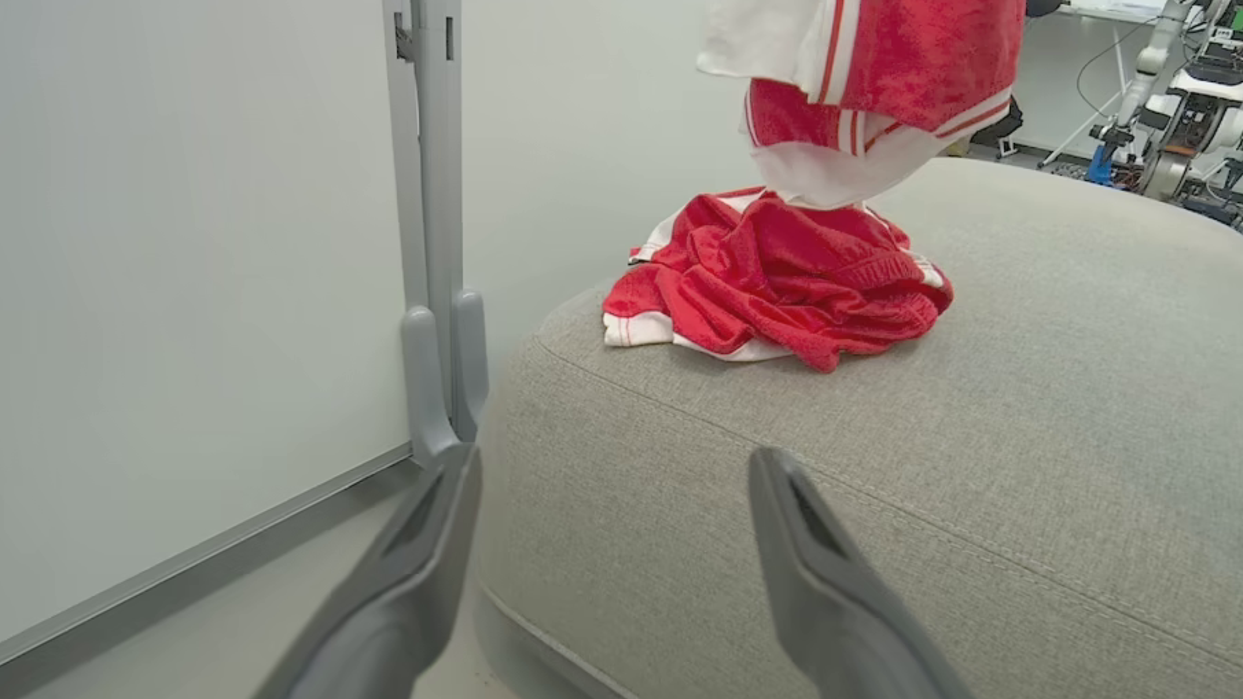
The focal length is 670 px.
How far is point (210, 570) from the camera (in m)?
0.67
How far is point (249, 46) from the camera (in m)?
0.48
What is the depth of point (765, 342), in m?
0.40
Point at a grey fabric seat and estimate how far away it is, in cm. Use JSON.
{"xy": [1080, 462], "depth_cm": 33.8}
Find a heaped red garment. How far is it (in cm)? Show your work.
Pixel: (805, 279)
Edges: (645, 262), (950, 301)
Size in pixels = √((950 - 645)² + (301 - 262)²) = 307 px
True size ≈ 20.0 cm
Distance = focal length · true size / size in pixels = 670 · 20.0 / 307 = 43.6 cm
